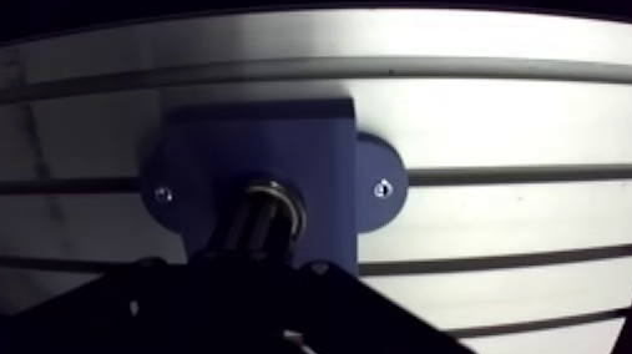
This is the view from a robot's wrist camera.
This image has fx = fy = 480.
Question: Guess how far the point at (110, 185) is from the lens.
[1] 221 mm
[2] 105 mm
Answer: 1

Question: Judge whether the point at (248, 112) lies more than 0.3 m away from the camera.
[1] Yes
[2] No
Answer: 2

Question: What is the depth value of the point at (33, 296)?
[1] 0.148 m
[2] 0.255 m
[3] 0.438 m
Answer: 2

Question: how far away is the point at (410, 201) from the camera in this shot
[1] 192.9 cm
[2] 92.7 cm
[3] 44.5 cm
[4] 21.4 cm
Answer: 4

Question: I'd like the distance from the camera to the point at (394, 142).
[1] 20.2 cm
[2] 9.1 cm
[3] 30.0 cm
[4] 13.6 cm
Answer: 1

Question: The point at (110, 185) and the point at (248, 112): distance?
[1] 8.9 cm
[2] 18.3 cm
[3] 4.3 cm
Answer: 1

